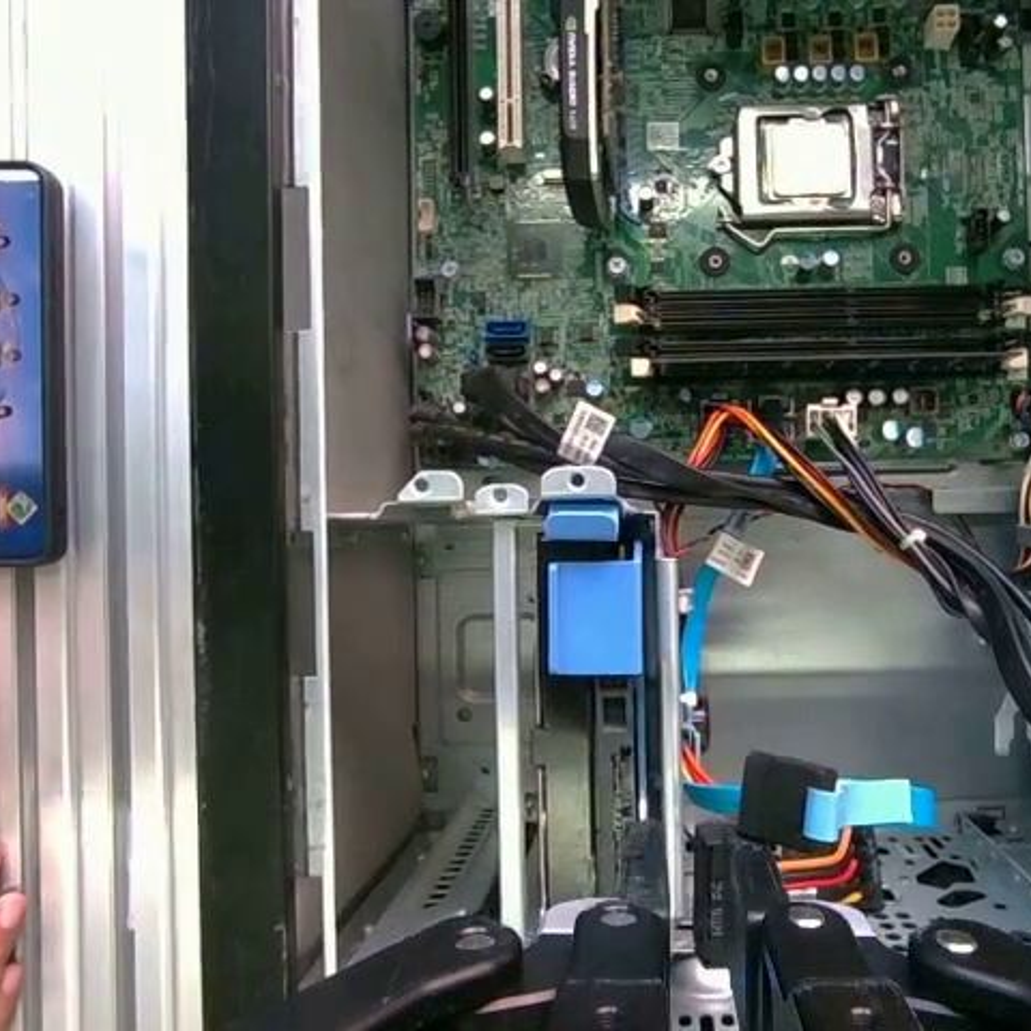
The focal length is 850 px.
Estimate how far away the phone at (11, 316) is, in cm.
35.0
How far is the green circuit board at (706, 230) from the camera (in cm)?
33.6
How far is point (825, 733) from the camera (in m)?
0.35
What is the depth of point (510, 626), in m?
0.20
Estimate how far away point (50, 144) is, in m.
0.36
